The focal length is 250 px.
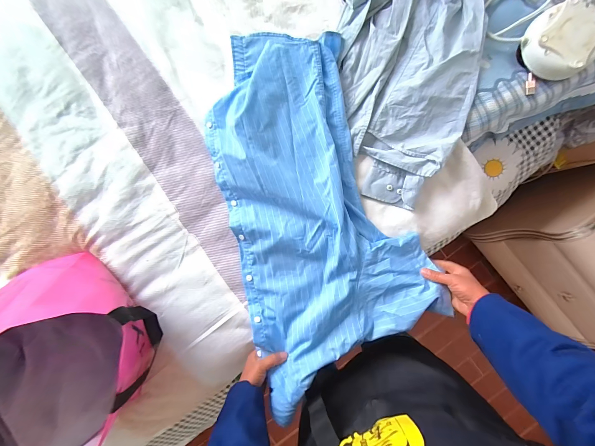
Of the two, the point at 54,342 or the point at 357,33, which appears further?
the point at 357,33

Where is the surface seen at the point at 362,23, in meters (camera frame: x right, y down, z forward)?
(0.121, -0.371, 0.472)

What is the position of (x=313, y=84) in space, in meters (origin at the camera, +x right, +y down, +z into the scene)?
(0.031, -0.268, 0.489)

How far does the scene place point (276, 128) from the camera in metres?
0.491

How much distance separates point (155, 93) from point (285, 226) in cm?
37.2

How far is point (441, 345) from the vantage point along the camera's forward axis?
1068 mm

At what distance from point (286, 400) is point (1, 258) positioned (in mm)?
590

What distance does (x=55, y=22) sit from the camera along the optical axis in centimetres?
48.5

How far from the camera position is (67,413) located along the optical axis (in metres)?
0.383

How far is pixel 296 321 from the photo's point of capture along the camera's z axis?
0.493 m

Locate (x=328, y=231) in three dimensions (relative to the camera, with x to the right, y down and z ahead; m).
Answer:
(0.059, 0.016, 0.487)

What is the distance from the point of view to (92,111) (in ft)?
1.636

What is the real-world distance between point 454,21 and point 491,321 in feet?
1.722

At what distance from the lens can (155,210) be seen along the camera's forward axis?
19.92 inches

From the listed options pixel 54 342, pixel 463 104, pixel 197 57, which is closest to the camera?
pixel 54 342

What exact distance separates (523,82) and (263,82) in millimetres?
480

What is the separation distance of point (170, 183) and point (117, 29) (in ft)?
1.052

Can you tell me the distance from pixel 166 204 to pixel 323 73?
1.321ft

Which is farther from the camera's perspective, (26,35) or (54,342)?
(26,35)

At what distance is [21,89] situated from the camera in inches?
18.68

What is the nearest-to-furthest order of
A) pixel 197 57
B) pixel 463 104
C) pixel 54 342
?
pixel 54 342, pixel 463 104, pixel 197 57

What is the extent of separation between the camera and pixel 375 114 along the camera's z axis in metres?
0.495
